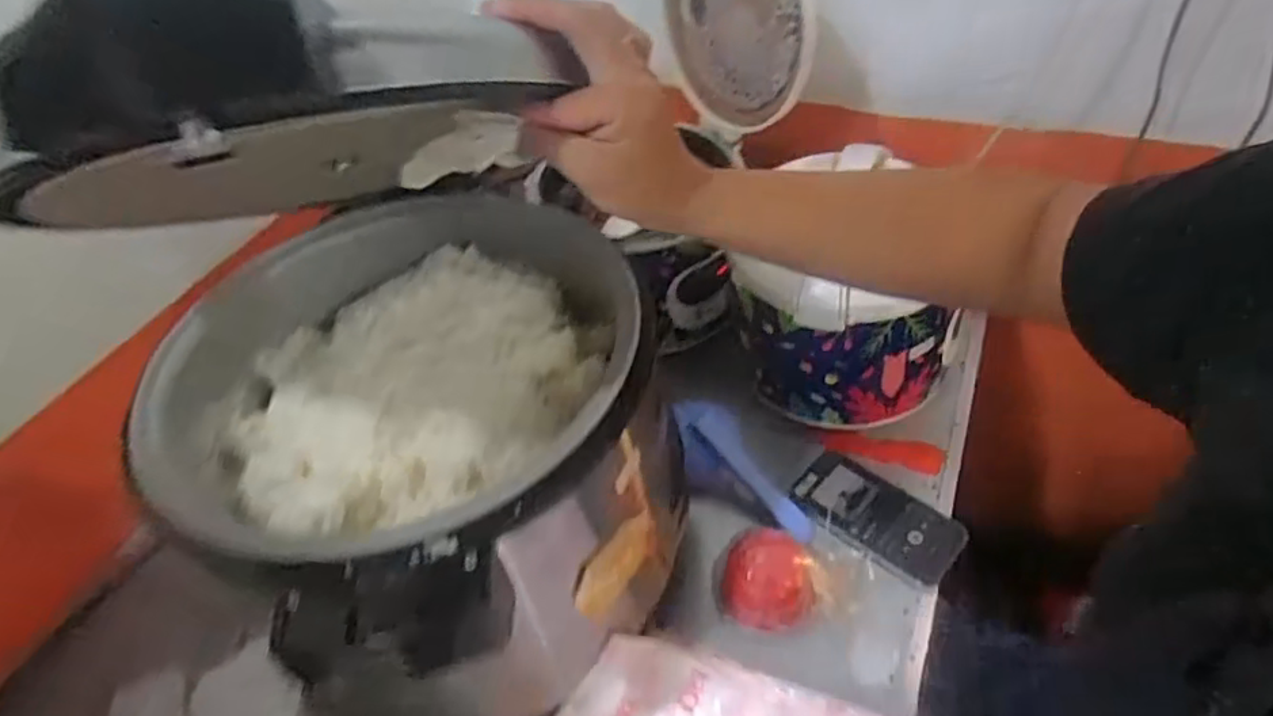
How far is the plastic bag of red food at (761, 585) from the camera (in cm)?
74.2
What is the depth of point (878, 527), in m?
0.80
